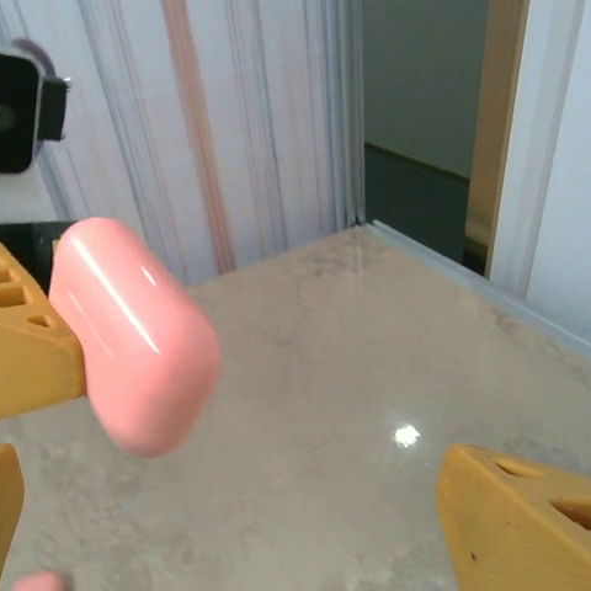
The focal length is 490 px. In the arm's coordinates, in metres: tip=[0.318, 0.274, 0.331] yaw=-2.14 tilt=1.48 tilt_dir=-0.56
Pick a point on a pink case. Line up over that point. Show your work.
Pink case: pixel (149, 344)
Where the gripper would land: below the picture
Gap right in the picture ≈ -0.015 m
Gap up in the picture ≈ 0.020 m
Picture right, in the arm's axes = (cos(yaw), sin(yaw)) = (cos(-2.14), sin(-2.14)) = (-0.539, -0.842)
Picture up, in the arm's axes = (-sin(yaw), cos(yaw)) = (0.842, -0.539)
Move = gap right × picture right + gap up × picture up = -0.015 × (-0.539, -0.842) + 0.020 × (0.842, -0.539) = (0.025, 0.002) m
New position = tip + move = (0.318, 0.274) + (0.025, 0.002) = (0.343, 0.276) m
Distance to move = √(0.025² + 0.002²) = 0.025 m
Lined up before the move (within 0.02 m)? 0.025 ≥ 0.02, so no
